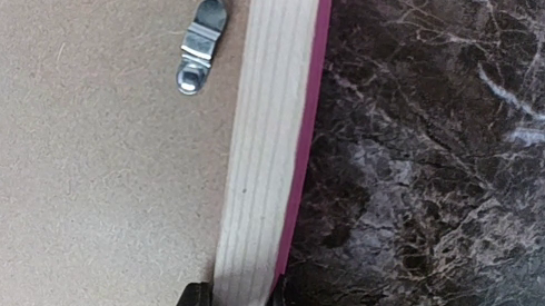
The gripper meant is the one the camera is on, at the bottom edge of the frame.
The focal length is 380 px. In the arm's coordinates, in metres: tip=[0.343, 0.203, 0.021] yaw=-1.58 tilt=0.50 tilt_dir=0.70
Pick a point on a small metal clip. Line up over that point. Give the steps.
Small metal clip: pixel (202, 35)
Where the gripper would land: (240, 298)
Error right in the picture ≈ -0.010 m
Error up in the picture ≈ 0.069 m
Picture right, in the arm's axes = (cos(yaw), sin(yaw)) = (cos(-1.58), sin(-1.58)) = (-0.009, -1.000)
Picture up, in the arm's axes = (-sin(yaw), cos(yaw)) = (1.000, -0.009)
Move = error right × picture right + error up × picture up = -0.010 × (-0.009, -1.000) + 0.069 × (1.000, -0.009) = (0.069, 0.009) m
New position = tip + move = (0.343, 0.203) + (0.069, 0.009) = (0.412, 0.212) m
Distance to move = √(0.069² + 0.009²) = 0.070 m
Lined up already (within 0.02 m)? 0.070 ≥ 0.02, so no
